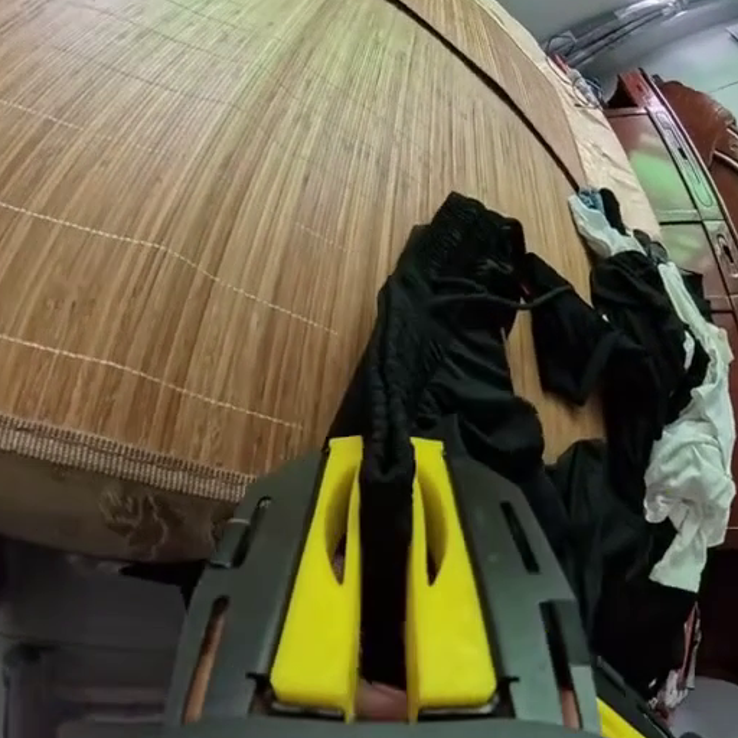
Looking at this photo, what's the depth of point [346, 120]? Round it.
around 61 cm
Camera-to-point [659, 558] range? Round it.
around 89 cm
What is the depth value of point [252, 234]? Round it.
around 44 cm
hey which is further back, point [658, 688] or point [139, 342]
point [658, 688]
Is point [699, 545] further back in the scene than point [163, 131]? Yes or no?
yes
